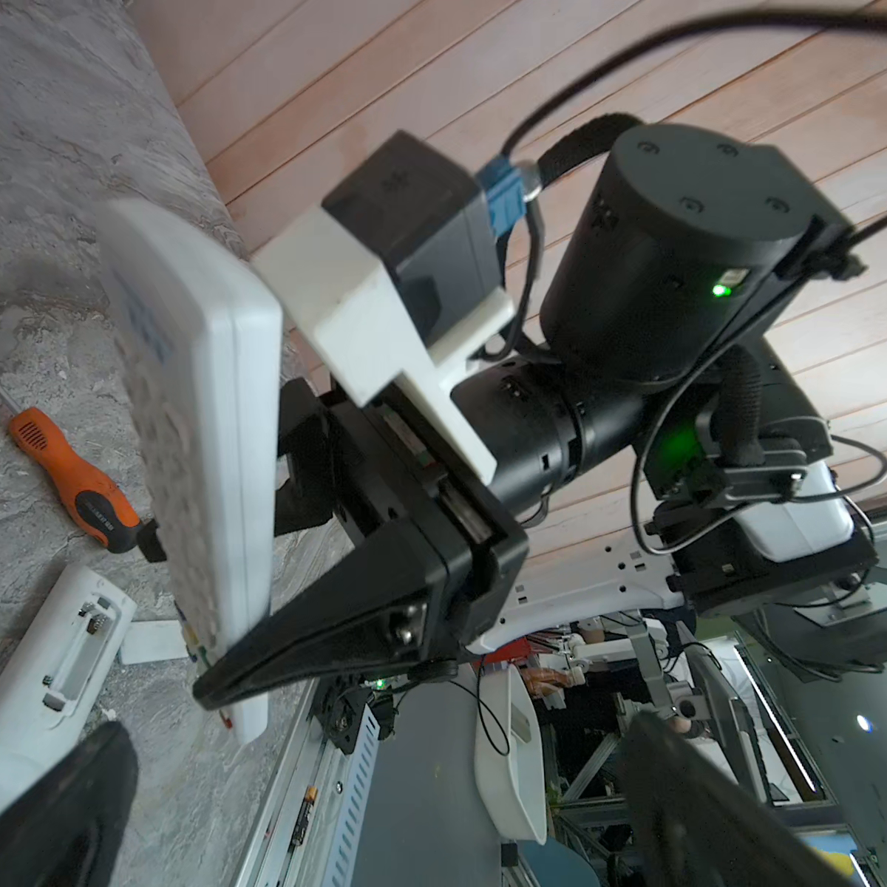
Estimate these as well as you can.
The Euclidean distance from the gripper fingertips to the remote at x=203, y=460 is 6.0 cm.
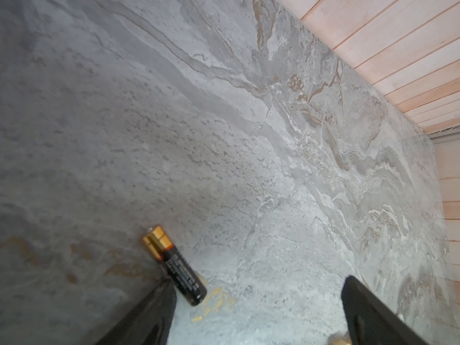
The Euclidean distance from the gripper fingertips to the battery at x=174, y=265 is 4.1 cm.
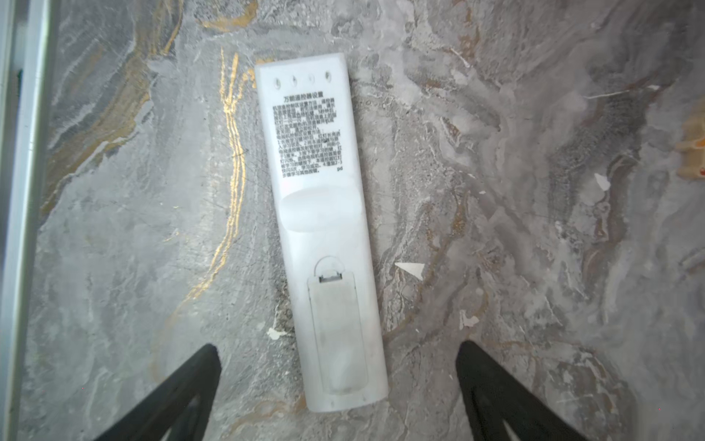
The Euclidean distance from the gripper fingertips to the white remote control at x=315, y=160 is 8.6 cm.
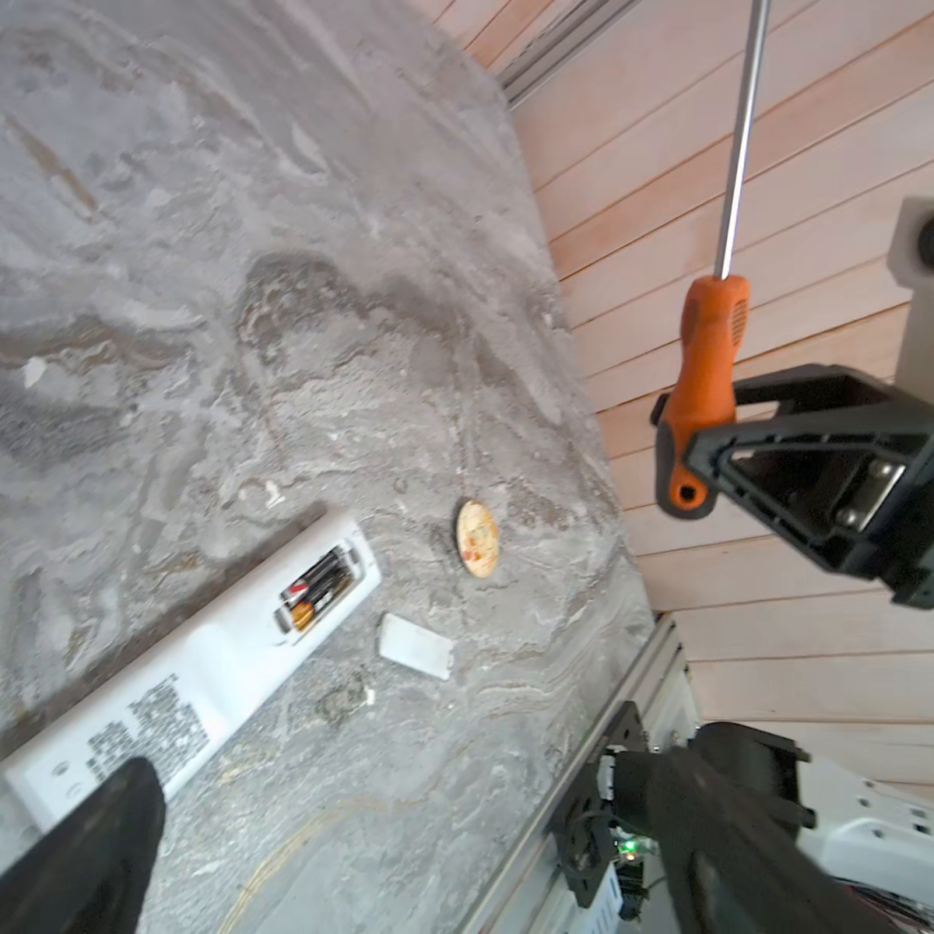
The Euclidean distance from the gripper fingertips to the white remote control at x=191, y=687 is 15.1 cm.
